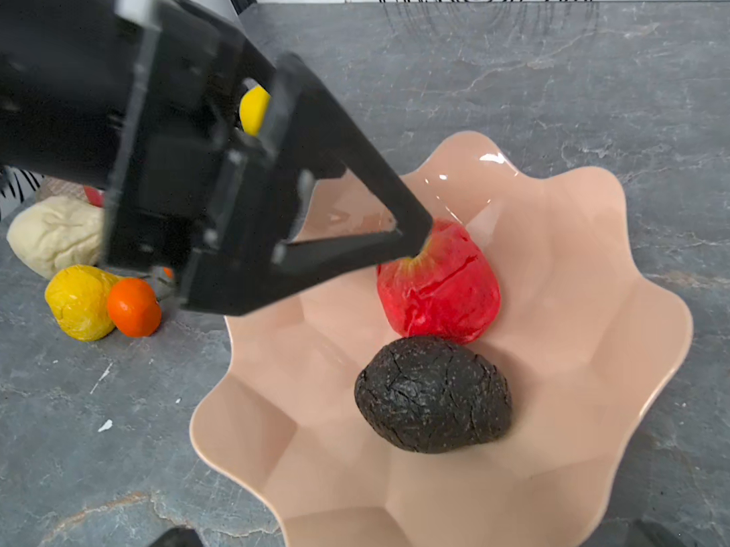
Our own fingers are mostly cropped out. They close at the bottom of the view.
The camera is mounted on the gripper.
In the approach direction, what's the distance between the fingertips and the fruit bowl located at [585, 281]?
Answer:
16.6 cm ahead.
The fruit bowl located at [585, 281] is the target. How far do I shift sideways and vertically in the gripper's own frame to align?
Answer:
The in-plane displacement from the gripper axis to the fruit bowl located at [585, 281] amounts to 10.1 cm to the right and 2.3 cm down.
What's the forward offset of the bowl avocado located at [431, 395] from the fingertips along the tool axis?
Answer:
Still 10.7 cm.
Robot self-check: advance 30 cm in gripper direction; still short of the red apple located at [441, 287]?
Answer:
No
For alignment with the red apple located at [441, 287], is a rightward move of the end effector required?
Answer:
Yes
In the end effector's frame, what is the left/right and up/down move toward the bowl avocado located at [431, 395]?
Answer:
You'd move 1.2 cm to the right and 5.0 cm down.
